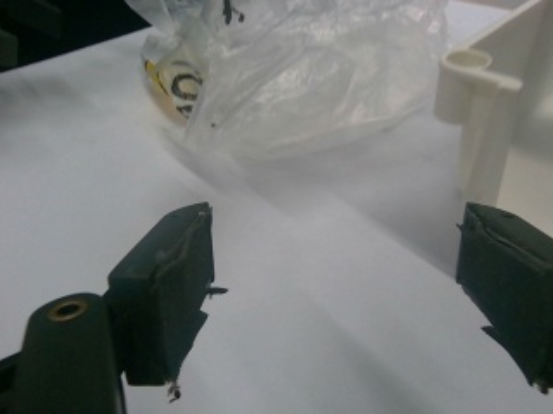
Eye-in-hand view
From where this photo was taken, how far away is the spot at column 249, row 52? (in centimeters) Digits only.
25.5
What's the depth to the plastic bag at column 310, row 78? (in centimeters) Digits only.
25.4
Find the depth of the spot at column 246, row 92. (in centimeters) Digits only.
24.9
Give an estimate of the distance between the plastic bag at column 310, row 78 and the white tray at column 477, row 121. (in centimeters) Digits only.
14.0
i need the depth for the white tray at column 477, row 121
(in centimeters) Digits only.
13.7
